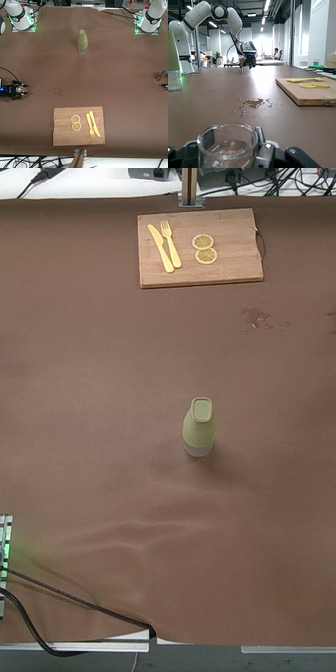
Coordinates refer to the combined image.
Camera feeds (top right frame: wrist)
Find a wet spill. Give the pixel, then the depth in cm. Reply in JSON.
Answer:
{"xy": [251, 103], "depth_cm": 37.1}

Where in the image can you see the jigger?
(242, 70)

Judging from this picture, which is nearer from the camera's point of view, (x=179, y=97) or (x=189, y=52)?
(x=179, y=97)

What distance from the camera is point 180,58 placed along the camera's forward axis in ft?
3.290

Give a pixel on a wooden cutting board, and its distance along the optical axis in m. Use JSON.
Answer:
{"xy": [316, 92], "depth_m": 0.403}

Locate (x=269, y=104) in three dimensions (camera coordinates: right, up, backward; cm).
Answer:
(4.5, -5.4, -36.3)

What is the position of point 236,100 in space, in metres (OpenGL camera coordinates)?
(-0.047, -0.049, -0.397)

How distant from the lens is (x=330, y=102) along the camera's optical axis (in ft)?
1.109

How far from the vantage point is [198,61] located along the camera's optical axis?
1.704 m

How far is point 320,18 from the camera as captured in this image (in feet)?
9.301

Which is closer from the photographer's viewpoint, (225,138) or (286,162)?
(286,162)

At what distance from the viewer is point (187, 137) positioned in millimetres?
214

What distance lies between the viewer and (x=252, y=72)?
3.627 feet

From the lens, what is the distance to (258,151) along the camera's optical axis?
123mm

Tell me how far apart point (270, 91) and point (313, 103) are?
0.569ft

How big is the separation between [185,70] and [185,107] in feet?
2.578

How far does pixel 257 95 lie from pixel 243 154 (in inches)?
13.23

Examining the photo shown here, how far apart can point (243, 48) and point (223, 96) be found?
0.687m

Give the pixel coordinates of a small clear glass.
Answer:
(226,143)

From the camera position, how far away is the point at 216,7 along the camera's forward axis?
38.62 inches

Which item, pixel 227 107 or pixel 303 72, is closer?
pixel 227 107
